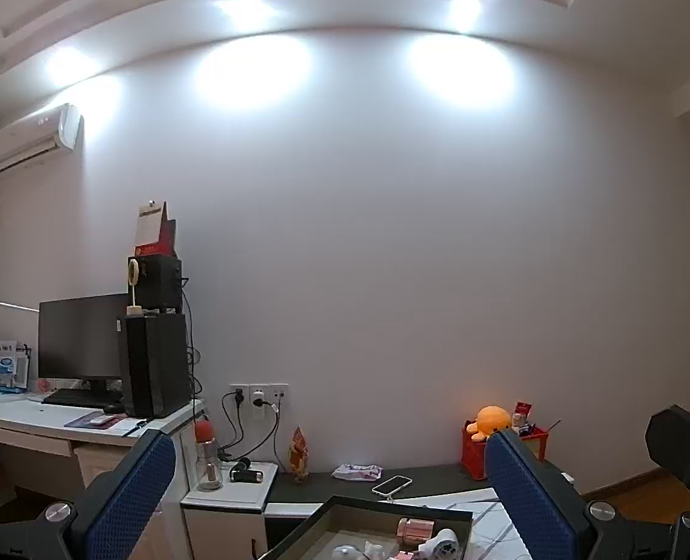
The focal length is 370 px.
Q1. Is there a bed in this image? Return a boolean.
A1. false

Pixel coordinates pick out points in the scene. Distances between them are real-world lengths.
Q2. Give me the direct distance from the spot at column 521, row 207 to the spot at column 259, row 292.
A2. 4.1 ft

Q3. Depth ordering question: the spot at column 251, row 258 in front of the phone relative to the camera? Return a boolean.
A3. false

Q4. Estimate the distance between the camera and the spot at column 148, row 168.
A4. 5.1 ft

